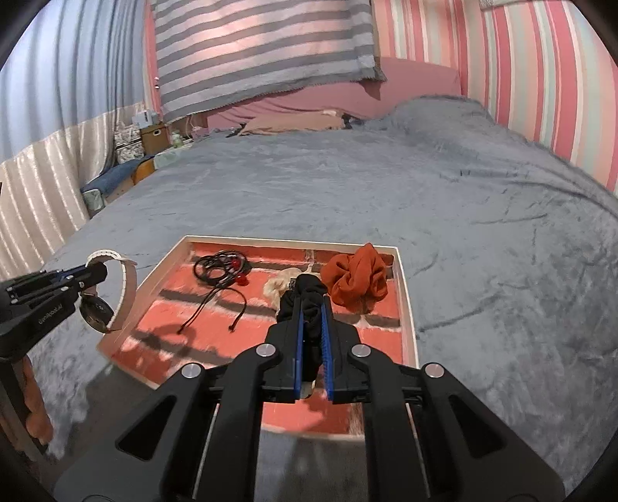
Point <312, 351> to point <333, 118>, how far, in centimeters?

158.5cm

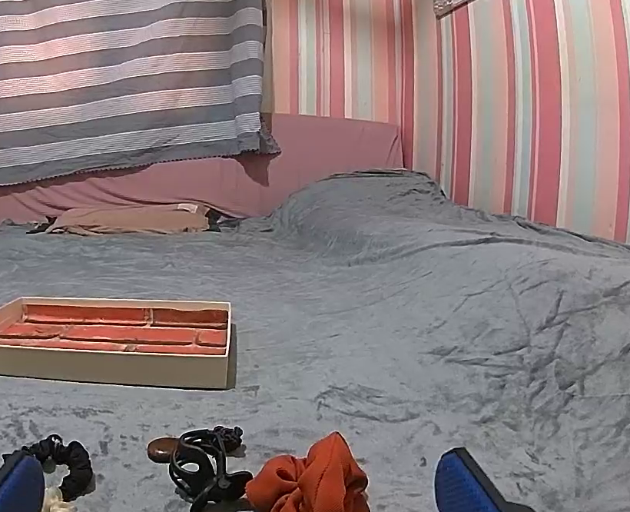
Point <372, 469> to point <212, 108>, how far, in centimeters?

199.7cm

